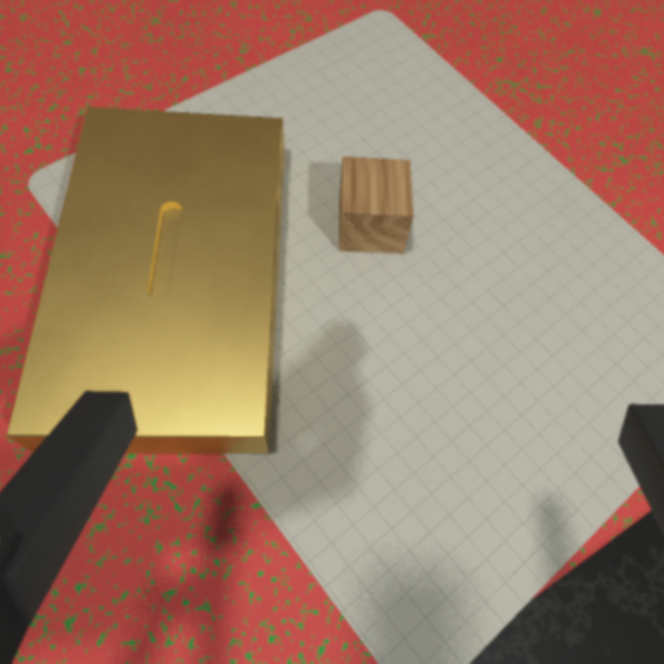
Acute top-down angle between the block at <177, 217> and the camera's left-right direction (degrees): 90
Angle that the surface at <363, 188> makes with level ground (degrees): 0
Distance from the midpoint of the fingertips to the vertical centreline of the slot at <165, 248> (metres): 0.12
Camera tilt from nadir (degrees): 25
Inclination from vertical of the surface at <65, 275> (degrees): 90
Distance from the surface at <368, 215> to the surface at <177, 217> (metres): 0.08
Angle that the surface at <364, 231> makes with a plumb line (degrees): 0
